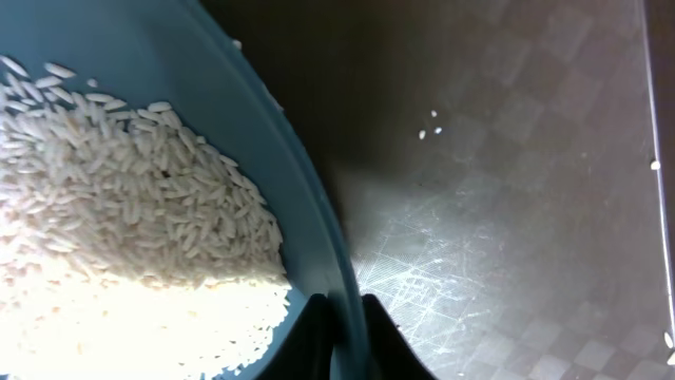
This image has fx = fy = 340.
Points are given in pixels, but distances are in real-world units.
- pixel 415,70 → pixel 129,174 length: 8.5cm.
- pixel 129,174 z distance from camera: 9.3cm.
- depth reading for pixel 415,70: 9.8cm.
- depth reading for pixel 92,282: 9.8cm.
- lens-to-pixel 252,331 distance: 11.0cm.
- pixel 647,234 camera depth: 11.6cm.
